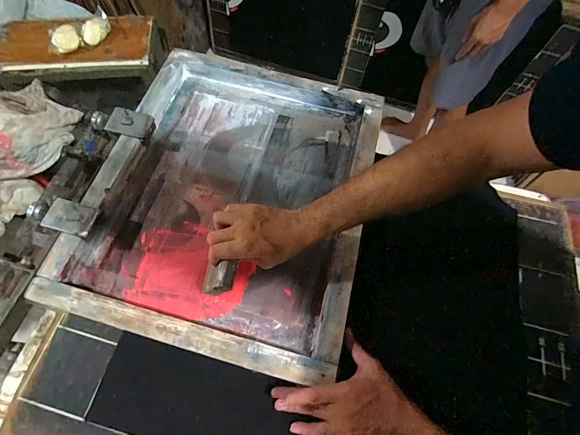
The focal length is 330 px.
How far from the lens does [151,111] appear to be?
24.52 inches

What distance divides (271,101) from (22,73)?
823 millimetres

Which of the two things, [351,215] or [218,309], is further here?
[218,309]

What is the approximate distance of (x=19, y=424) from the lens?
0.423m

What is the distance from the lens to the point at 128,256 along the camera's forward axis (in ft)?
1.752

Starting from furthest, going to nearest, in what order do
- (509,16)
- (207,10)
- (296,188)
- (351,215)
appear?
(207,10) > (509,16) > (296,188) > (351,215)

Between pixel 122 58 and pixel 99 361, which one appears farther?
pixel 122 58

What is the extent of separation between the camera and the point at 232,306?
20.07 inches

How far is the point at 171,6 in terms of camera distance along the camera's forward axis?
61.28 inches

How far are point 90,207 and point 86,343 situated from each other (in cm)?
21.3

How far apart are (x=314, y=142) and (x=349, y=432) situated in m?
0.496

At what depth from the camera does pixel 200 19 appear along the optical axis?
1721 millimetres

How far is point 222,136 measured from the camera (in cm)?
65.7

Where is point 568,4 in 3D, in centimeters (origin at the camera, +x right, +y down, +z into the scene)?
(94.4, -72.6, 115.8)

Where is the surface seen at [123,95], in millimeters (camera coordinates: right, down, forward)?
(-657, -482, 1249)

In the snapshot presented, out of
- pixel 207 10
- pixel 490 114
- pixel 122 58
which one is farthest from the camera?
pixel 207 10

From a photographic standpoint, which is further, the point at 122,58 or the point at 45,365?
the point at 122,58

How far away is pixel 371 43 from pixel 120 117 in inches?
49.80

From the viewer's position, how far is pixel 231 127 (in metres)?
0.666

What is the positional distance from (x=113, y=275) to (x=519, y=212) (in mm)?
732

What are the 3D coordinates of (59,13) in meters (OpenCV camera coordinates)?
(-0.929, -0.823, 1.264)

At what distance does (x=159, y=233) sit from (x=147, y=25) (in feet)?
2.790

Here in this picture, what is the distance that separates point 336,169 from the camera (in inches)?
25.46
